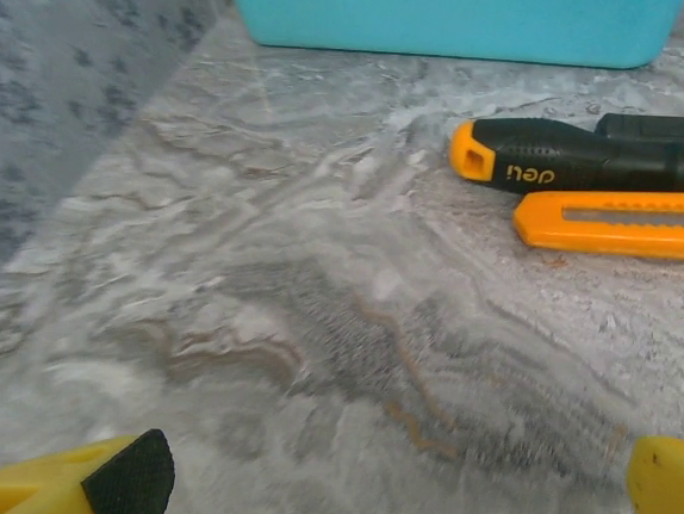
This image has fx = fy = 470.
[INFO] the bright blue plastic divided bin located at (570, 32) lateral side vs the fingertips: right
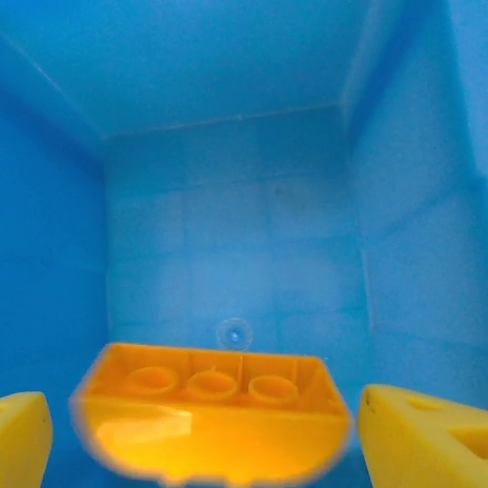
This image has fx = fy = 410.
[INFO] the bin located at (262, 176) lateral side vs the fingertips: right
